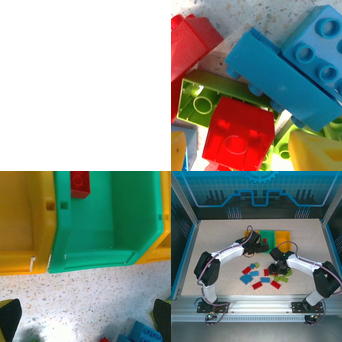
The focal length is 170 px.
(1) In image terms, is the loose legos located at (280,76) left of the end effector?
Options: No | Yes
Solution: No
